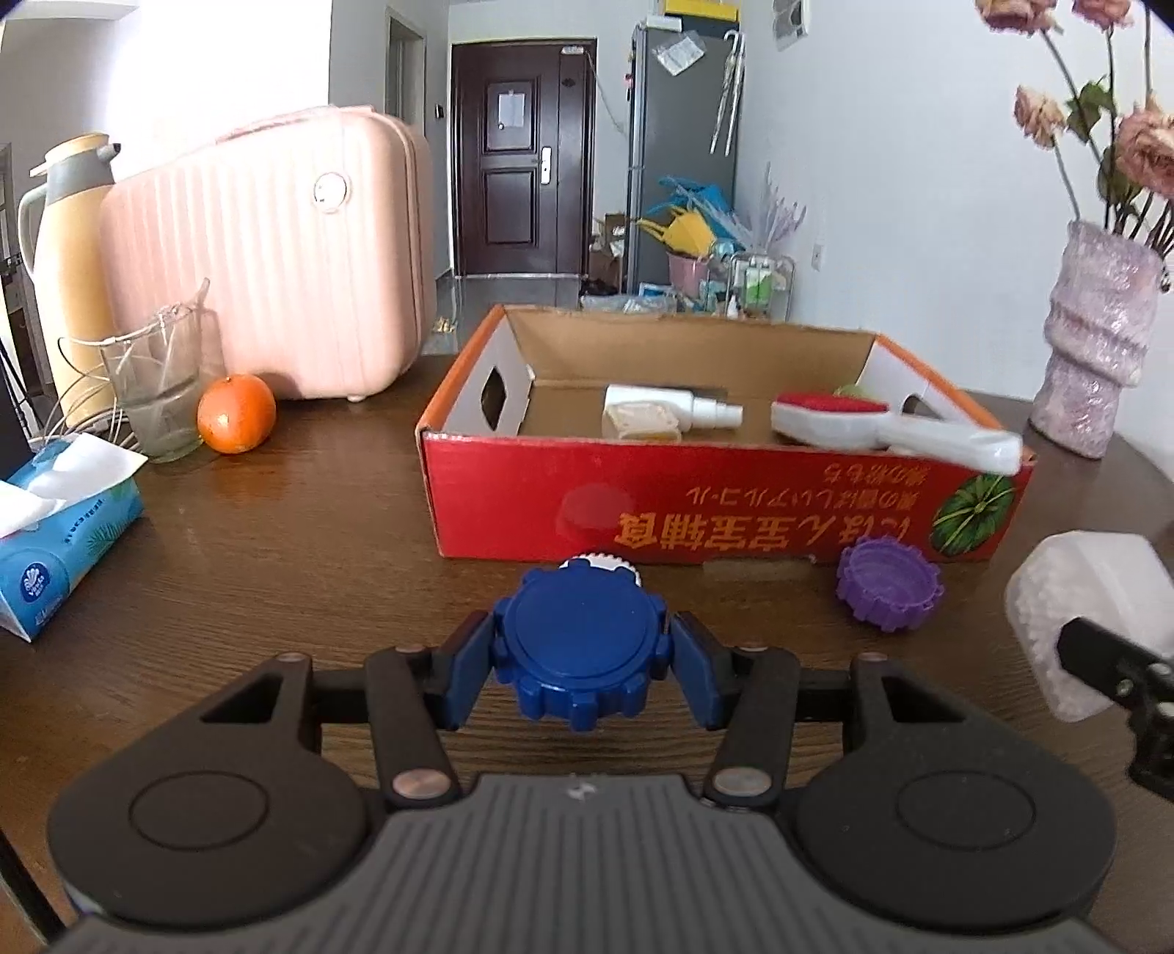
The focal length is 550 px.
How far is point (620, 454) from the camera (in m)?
0.227
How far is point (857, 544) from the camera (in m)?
0.253
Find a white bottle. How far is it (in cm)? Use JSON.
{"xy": [695, 412], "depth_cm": 37.3}
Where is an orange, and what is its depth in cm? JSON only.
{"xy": [238, 409], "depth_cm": 33.2}
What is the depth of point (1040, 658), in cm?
13.7
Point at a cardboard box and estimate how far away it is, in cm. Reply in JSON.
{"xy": [523, 478], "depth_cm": 23.6}
